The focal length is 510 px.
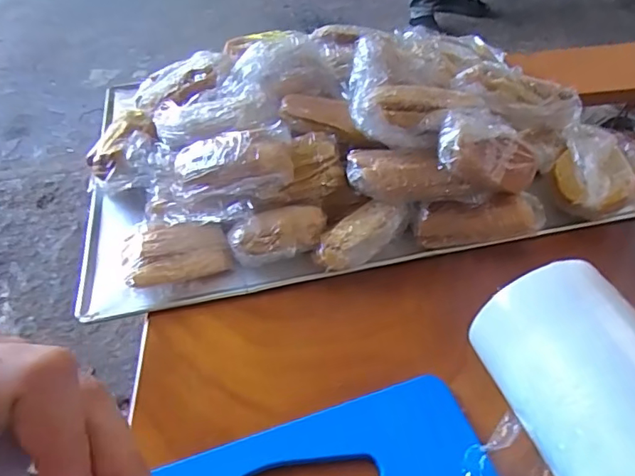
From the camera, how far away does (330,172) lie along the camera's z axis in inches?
15.19

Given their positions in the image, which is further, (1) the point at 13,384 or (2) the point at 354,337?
(2) the point at 354,337

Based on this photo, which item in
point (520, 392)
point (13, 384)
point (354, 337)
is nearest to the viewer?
point (13, 384)

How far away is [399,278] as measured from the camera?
1.245 ft

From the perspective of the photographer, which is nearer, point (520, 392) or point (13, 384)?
point (13, 384)

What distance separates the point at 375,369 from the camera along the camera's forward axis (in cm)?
33.3

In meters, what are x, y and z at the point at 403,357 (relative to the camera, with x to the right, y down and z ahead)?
(0.056, 0.077, 0.335)

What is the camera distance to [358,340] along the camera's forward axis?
0.346 m

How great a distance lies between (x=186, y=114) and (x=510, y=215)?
0.862ft

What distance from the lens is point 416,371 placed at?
0.327 metres

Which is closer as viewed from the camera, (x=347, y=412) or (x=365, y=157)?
(x=347, y=412)

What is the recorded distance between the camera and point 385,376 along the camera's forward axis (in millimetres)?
331

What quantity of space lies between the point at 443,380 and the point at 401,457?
5.7 cm

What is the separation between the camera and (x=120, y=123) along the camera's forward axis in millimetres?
437

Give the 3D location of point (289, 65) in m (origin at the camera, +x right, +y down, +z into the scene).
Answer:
(-0.023, -0.142, 0.409)

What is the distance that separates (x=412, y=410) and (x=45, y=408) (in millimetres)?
211

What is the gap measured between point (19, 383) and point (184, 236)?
23.5 cm

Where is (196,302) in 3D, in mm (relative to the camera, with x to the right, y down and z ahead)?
(-87, 46, 369)

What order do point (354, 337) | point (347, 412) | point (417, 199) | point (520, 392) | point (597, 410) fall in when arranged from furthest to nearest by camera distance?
point (417, 199), point (354, 337), point (347, 412), point (520, 392), point (597, 410)

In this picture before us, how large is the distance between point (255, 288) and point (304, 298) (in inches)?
1.44

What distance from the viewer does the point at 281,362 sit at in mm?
333

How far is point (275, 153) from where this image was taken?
0.370 meters

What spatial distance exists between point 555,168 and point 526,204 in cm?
5.1
